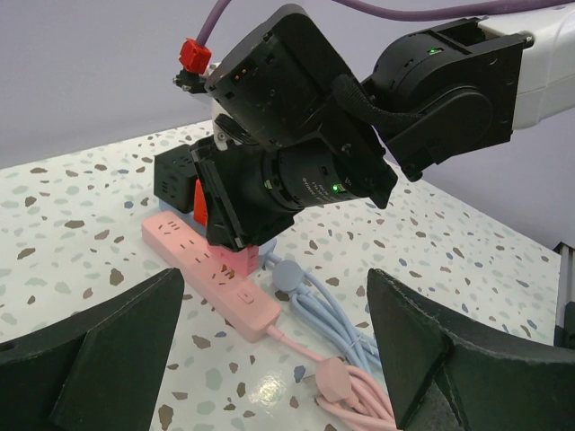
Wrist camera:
Q: Compute the depth of the spot at (415,86) in camera coordinates.
(A) 0.33 m
(B) 0.18 m
(C) 0.10 m
A: B
Q: Depth to the spot at (305,22), please.
(A) 0.18 m
(B) 0.36 m
A: A
Q: How far does the spot at (57,127) sit from the spot at (288,128)?
(A) 0.26 m
(B) 0.50 m
A: B
